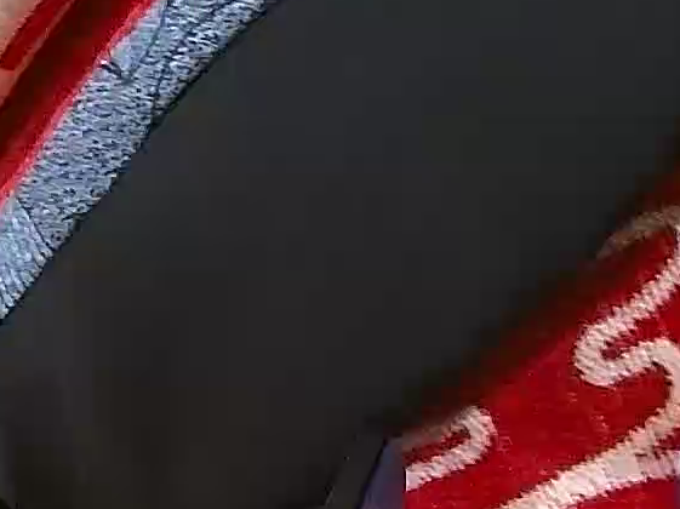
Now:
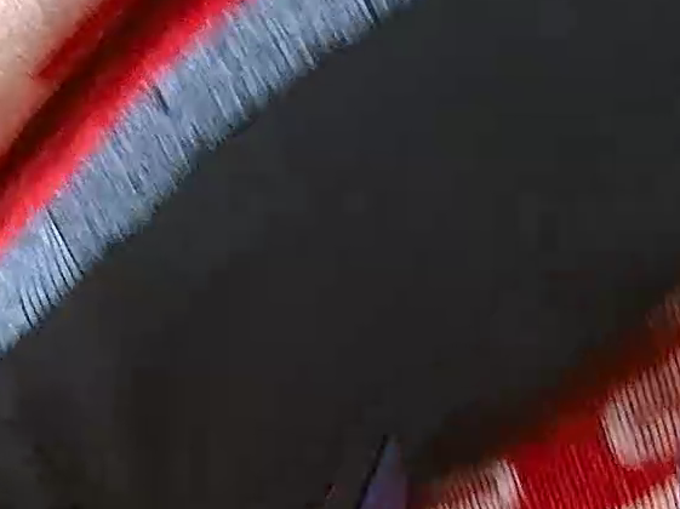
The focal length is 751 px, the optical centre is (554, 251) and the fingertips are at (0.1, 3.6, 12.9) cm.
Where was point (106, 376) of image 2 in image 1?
[83, 359]
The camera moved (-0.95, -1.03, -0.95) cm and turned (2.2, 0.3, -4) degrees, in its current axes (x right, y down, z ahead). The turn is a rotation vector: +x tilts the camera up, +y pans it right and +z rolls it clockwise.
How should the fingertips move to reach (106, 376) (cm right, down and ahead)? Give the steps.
In image 1: (83, 359)
Lens distortion: too large to triangulate
Depth by eye ≈ 22.0 cm
Right of the camera ≈ -15.3 cm
Down from the camera ≈ 4.3 cm
Offset = (right, down, depth) − fingertips = (-15.3, 4.3, 22.0) − (0.1, 3.6, 12.9) = (-15.4, 0.7, 9.1) cm
Between the fingers? no
